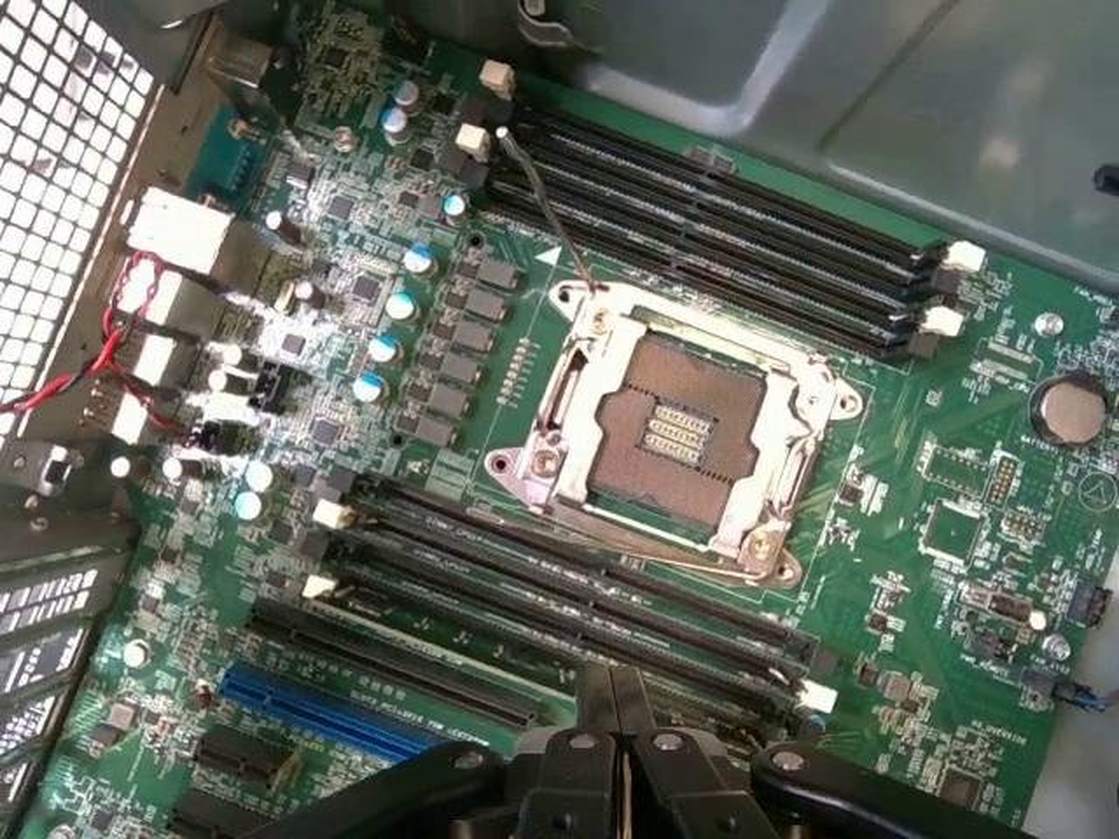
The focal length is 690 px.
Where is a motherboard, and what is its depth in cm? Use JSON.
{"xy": [565, 385], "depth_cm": 21.1}
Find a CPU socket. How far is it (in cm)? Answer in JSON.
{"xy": [686, 418], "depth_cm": 21.3}
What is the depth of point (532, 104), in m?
0.214
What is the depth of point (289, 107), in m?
0.211
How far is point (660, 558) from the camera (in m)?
0.199
